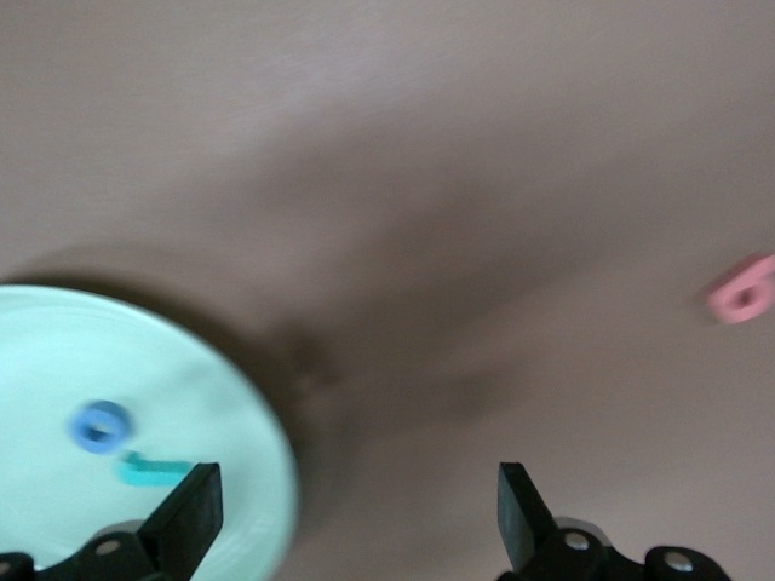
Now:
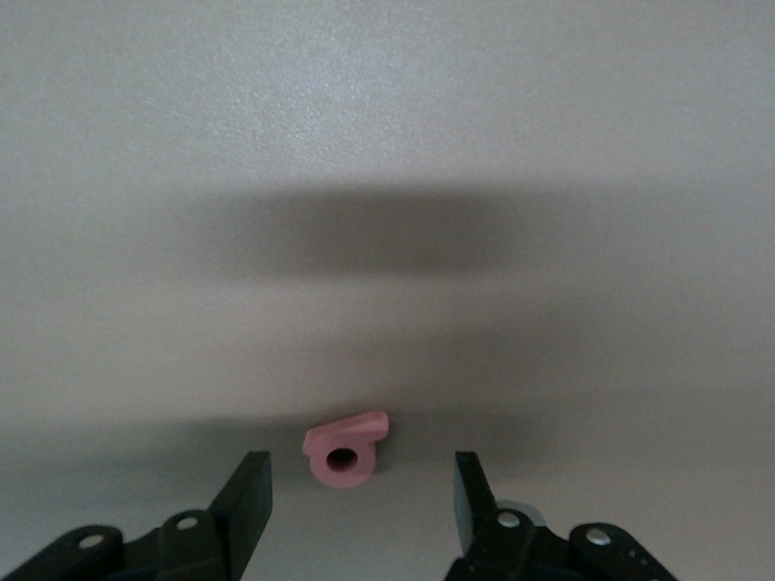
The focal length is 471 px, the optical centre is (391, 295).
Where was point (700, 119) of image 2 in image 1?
out of view
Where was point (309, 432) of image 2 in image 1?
[709, 287]
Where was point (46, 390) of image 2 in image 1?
[514, 330]
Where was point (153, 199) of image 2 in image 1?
[570, 154]
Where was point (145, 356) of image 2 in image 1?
[581, 276]
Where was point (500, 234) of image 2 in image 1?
out of view
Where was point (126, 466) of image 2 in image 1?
[577, 366]
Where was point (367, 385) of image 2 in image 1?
[746, 233]
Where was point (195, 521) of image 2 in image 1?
on the gripper
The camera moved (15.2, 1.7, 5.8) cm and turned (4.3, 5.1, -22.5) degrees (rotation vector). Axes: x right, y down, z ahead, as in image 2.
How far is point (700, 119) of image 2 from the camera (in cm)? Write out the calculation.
In image 1: out of view, so can't triangulate
Estimated depth ~ 15.2 cm
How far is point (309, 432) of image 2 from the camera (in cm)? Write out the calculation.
In image 1: (709, 287)
Lens distortion: small
With the camera's turn undone = (709, 287) rotated by (-4.3, -5.1, 22.5) degrees = (629, 430)
Disparity in x = 629 - 309 = 320 px
Pixels from centre = 629 - 391 = 238 px
Depth = (focal length * move right - pixels from centre * move ahead) / disparity = (471 * 15.2 - 238 * 5.8) / 320 = (7159.2 - 1380.4) / 320 = 5778.8 / 320 = 18.1 cm
